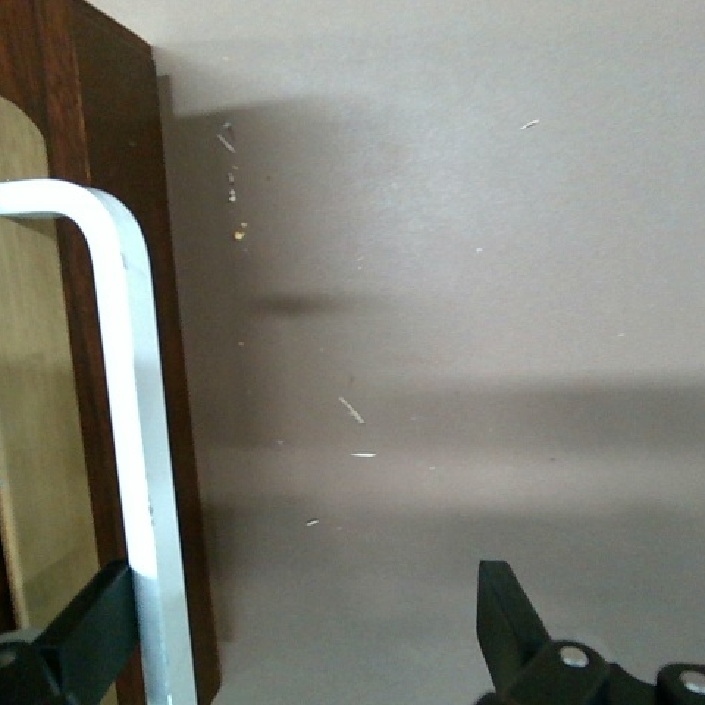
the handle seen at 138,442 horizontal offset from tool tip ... 4 cm left.
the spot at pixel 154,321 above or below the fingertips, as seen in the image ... Above.
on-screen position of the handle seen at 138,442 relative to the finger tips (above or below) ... Above.
